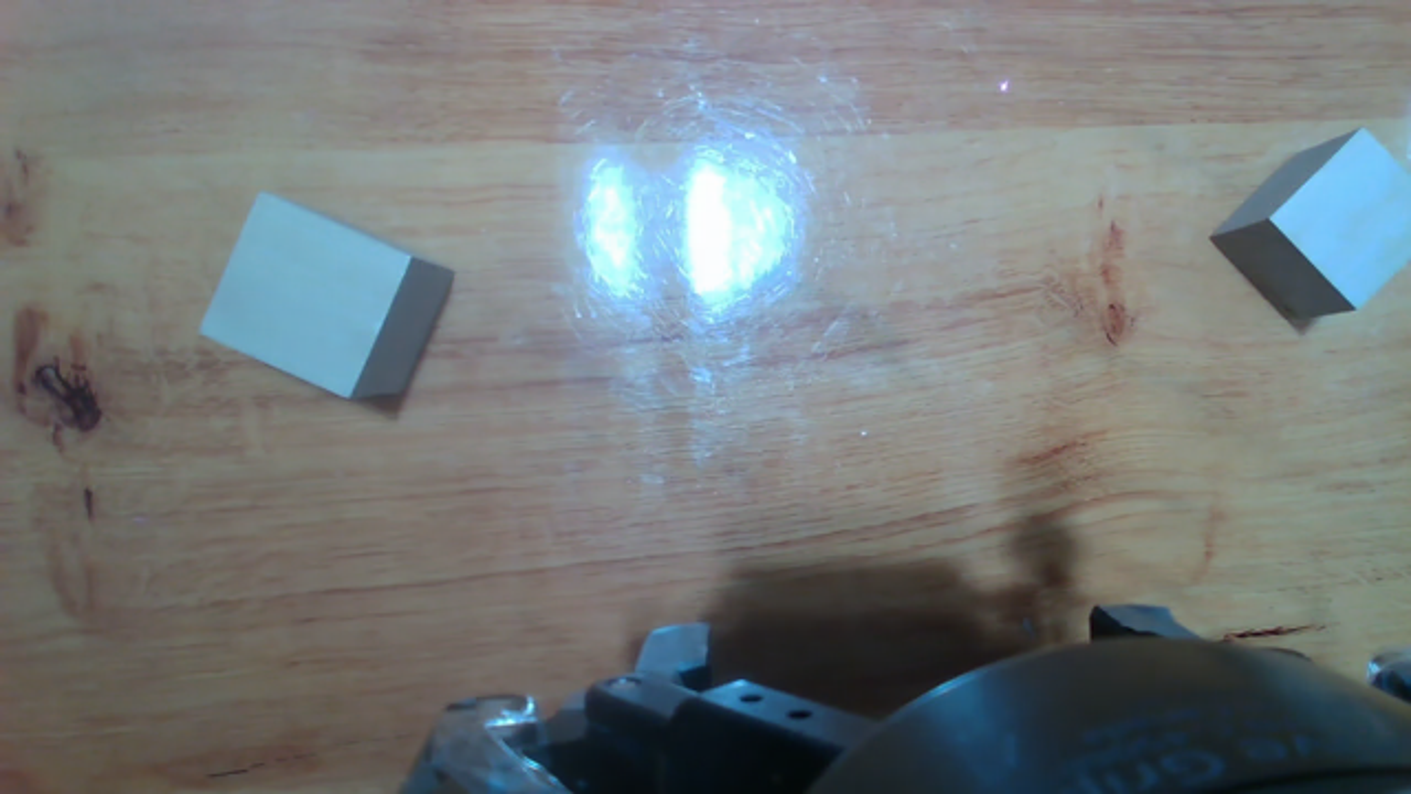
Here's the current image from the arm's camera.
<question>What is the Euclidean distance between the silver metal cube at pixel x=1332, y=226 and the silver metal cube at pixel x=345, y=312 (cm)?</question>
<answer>36.8 cm</answer>
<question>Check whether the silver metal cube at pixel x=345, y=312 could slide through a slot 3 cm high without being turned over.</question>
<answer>no</answer>
